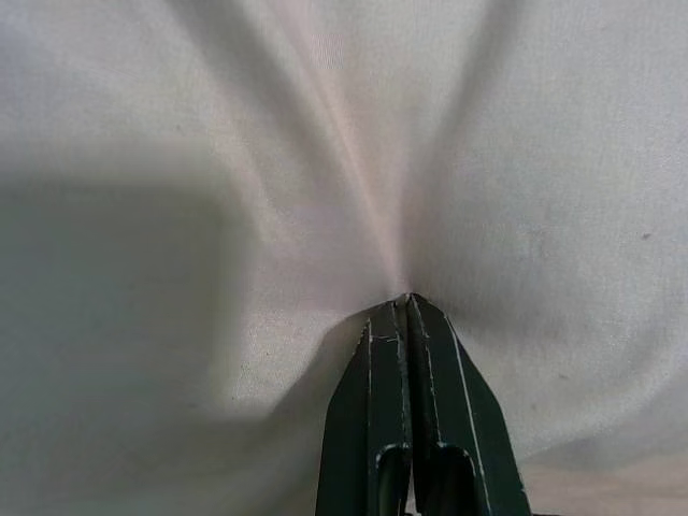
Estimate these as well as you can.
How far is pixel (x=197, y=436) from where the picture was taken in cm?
9.3
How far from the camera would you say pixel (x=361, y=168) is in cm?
8.6
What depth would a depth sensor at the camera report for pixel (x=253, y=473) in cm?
9.7
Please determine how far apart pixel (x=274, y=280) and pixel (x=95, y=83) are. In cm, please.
4.7
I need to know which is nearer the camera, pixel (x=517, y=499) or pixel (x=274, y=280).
pixel (x=517, y=499)
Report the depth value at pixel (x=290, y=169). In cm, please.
8.2
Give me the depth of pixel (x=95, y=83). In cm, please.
7.1
